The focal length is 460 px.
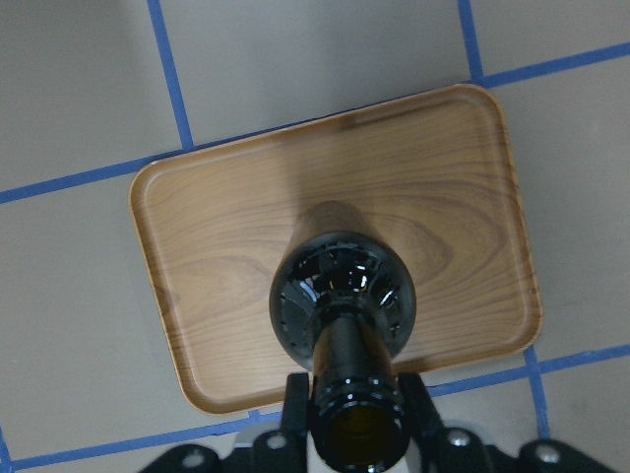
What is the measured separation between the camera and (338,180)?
0.38 m

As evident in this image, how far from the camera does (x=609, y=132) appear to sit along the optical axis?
36.4cm

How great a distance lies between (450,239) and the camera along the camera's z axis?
1.230 ft

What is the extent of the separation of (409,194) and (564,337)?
17.8 centimetres

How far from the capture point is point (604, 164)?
366 millimetres

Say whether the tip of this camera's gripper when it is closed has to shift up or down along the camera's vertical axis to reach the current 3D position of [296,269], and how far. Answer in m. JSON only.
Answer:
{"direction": "up", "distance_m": 0.043}

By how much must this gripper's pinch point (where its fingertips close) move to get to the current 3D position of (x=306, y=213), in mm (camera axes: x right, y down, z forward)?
(-22, -76, 202)

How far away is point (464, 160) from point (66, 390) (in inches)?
15.80

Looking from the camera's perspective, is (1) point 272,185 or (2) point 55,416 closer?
(1) point 272,185

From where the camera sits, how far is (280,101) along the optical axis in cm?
37.4

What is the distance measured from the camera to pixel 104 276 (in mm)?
396

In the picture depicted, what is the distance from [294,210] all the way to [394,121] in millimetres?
108

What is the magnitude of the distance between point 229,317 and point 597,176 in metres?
0.33

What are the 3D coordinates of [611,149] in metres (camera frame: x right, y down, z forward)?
(0.235, -0.070, 0.365)

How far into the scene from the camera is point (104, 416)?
1.346 feet

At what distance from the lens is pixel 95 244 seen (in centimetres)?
39.3

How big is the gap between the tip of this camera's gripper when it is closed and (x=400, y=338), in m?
0.06

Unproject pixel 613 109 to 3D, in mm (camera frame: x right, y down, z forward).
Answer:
(235, -100, 362)

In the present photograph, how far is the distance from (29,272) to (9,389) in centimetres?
11.2

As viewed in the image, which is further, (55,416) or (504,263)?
(55,416)

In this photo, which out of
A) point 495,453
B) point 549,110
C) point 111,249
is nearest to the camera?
point 495,453

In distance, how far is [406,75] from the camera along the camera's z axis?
0.37 m

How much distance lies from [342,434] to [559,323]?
12.64 inches

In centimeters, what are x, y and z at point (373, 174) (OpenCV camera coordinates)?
(4.4, -5.0, 37.3)

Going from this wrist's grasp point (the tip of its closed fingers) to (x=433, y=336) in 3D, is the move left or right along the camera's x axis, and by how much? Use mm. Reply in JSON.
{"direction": "right", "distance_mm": 84}

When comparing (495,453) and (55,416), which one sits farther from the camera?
(55,416)

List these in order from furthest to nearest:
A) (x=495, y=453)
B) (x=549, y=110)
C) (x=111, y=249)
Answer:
(x=111, y=249), (x=549, y=110), (x=495, y=453)
